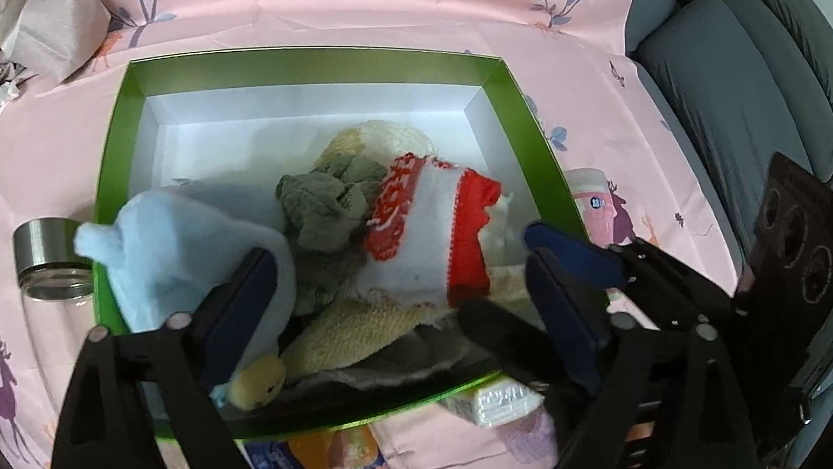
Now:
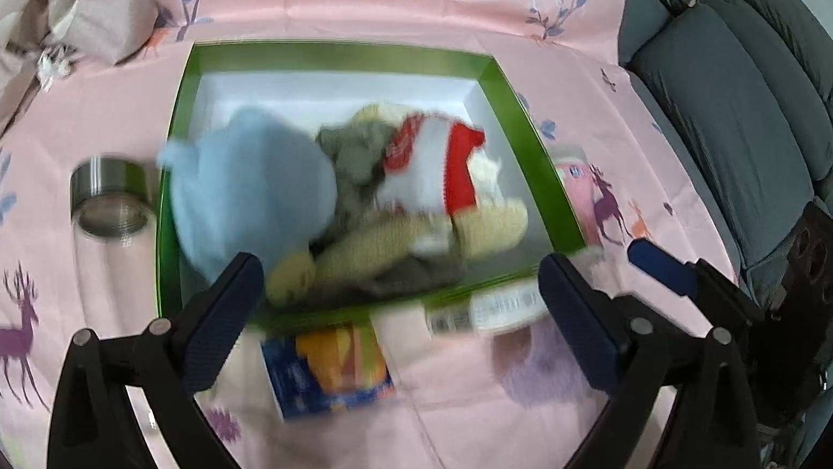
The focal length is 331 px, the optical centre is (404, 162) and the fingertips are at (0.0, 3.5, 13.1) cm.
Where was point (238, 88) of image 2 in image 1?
[189, 108]
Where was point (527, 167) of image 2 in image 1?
[537, 188]
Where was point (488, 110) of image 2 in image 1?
[494, 120]
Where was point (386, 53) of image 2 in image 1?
[372, 59]
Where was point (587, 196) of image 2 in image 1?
[608, 231]
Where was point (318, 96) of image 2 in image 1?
[288, 112]
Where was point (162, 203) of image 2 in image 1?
[96, 290]
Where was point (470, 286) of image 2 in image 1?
[474, 382]
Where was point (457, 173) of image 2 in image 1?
[465, 253]
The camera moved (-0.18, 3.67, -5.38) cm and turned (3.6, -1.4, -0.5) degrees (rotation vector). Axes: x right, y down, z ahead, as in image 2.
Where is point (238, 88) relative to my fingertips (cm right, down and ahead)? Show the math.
Match in image 1: (189, 108)
Lens distortion: significant, but it mostly cancels in the depth
With the camera's turn undone = (189, 108) rotated by (-3.6, 1.4, 0.5) degrees = (202, 128)
Shift in y = 128 - 88 = 40 px
Pixels from centre = 128 - 162 = -34 px
Depth = (focal length * move down - pixels from centre * move ahead) / shift = (331 * 3.67 - (-34) * (-5.38)) / 40 = (1214.77 - 182.92) / 40 = 1031.85 / 40 = 25.8 cm
Right of the camera: about -14.6 cm
Down from the camera: about -6.4 cm
From the fingertips = (right, down, depth) - fingertips = (-14.6, -6.4, 25.8) - (0.0, 3.5, 13.1) = (-14.6, -9.9, 12.7) cm
Would the fingertips close on that exact spot? no
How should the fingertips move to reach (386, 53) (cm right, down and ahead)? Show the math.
Match in image 1: (372, 59)
Lens distortion: small
With the camera's turn undone = (372, 59) rotated by (-3.6, 1.4, 0.5) degrees = (381, 81)
Shift in y = 81 - 53 = 28 px
Pixels from centre = 81 - 162 = -81 px
Depth = (focal length * move down - pixels from centre * move ahead) / shift = (331 * 3.67 - (-81) * (-5.38)) / 28 = (1214.77 - 435.78) / 28 = 778.99 / 28 = 27.8 cm
Right of the camera: about -1.6 cm
Down from the camera: about -9.5 cm
From the fingertips = (right, down, depth) - fingertips = (-1.6, -9.5, 27.8) - (0.0, 3.5, 13.1) = (-1.6, -13.0, 14.7) cm
Would the fingertips close on that exact spot? no
